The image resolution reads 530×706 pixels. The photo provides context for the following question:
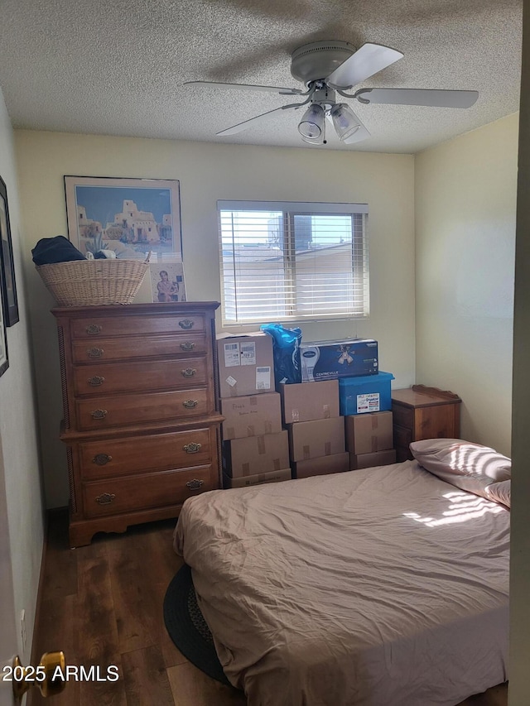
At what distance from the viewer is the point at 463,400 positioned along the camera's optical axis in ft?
12.5

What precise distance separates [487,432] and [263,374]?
5.45ft

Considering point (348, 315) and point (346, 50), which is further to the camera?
point (348, 315)

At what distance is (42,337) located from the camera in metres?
3.30

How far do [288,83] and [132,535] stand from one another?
2.70 meters

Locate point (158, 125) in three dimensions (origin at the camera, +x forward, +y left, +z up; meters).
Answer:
(3.14, 0.66, 1.41)

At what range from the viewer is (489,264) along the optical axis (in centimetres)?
344

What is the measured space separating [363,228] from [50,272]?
2.42 m

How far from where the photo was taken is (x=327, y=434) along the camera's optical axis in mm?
3555

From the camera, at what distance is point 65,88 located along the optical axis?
8.30ft

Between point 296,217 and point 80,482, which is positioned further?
point 296,217

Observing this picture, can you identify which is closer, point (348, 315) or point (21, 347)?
point (21, 347)

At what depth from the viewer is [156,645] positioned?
6.94 feet

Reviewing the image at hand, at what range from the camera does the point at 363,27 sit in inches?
79.9

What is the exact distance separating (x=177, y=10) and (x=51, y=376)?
2325 mm

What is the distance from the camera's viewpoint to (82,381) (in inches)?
116

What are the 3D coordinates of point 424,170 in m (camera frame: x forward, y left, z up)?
(4.05, -1.27, 1.46)

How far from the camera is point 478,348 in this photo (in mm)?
3617

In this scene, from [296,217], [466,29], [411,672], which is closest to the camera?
[411,672]

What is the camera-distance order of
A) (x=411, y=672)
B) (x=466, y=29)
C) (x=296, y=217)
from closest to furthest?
(x=411, y=672), (x=466, y=29), (x=296, y=217)

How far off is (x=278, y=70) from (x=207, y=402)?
1891 millimetres

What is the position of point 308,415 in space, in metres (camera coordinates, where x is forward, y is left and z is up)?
(3.52, -0.30, -0.43)

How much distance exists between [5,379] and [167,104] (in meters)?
1.79
